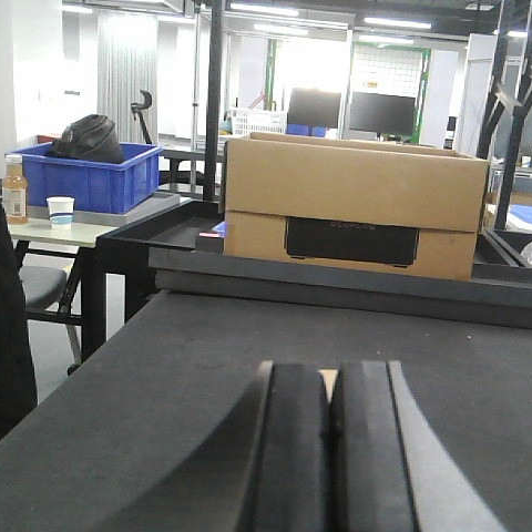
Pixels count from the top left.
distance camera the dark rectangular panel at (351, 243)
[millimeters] 1019
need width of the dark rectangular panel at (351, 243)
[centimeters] 7.4
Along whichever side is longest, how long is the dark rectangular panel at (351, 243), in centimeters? 24.5
